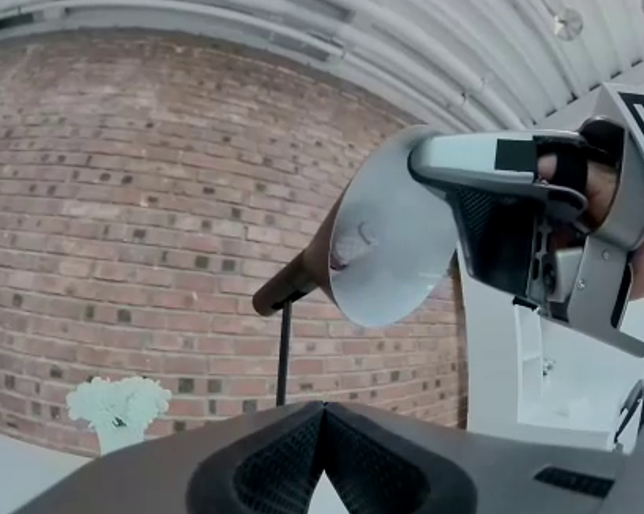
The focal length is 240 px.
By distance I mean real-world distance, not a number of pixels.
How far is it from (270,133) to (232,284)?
0.633 m

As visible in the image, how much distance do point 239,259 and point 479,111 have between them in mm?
1847

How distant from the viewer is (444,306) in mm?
1059

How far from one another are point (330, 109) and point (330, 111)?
13mm

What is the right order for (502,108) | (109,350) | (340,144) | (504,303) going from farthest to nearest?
1. (502,108)
2. (340,144)
3. (504,303)
4. (109,350)

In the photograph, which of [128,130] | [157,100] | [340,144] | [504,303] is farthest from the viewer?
[340,144]

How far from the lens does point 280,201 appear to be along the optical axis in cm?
83.6

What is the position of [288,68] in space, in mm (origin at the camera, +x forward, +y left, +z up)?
(1110, 175, 1009)

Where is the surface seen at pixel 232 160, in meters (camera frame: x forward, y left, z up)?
(0.802, 0.314, 0.351)

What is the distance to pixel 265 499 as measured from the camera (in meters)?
0.051

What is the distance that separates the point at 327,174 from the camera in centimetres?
97.4

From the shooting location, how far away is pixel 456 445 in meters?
0.053

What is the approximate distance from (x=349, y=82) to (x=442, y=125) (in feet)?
2.637

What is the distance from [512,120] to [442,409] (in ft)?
6.527

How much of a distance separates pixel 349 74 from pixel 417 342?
1.541 meters

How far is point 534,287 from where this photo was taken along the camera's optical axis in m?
0.134

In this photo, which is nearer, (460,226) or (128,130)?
(460,226)

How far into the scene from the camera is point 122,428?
0.677ft

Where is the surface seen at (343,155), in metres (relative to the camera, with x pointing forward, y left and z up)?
(1.054, -0.096, 0.464)

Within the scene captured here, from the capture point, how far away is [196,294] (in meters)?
0.624

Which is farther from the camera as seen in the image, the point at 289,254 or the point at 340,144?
the point at 340,144

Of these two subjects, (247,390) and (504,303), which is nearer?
(247,390)

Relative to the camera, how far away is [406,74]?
1249 millimetres
